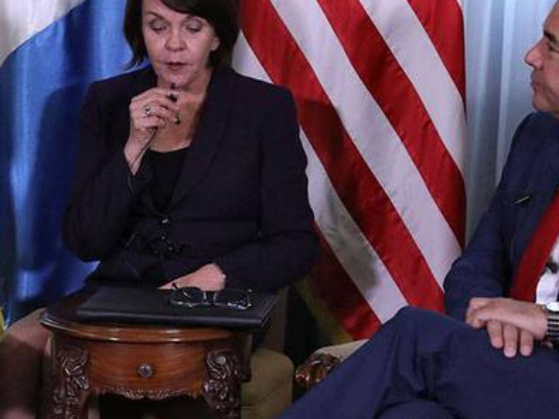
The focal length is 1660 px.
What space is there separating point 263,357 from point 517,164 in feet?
2.36

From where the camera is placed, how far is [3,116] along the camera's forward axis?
164 inches

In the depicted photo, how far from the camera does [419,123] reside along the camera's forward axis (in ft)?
13.2

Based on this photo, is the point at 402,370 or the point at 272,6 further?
the point at 272,6

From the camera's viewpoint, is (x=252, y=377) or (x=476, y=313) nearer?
(x=476, y=313)

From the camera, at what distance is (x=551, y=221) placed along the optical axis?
3.21 m

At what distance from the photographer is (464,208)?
160 inches

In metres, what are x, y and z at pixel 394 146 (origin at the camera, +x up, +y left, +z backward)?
(0.15, -0.28, -4.05)

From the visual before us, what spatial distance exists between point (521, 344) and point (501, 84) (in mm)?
1635

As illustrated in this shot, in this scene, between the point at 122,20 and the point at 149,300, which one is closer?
the point at 149,300

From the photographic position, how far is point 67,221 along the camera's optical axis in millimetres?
3593

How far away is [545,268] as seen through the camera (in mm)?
3183

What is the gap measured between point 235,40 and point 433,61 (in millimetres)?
543

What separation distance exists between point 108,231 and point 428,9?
1.01 metres

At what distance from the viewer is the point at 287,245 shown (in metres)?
3.58

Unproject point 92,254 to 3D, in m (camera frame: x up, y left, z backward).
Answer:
(-0.10, 0.40, -3.59)

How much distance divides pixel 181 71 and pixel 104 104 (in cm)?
21

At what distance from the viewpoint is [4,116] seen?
415cm

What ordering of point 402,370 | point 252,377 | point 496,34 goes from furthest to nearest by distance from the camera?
point 496,34
point 252,377
point 402,370

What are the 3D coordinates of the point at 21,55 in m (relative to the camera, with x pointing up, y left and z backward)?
(0.38, 0.64, -4.10)

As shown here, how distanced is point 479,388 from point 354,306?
1.13 meters

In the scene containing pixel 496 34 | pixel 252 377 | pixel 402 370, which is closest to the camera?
pixel 402 370

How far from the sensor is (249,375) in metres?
3.33
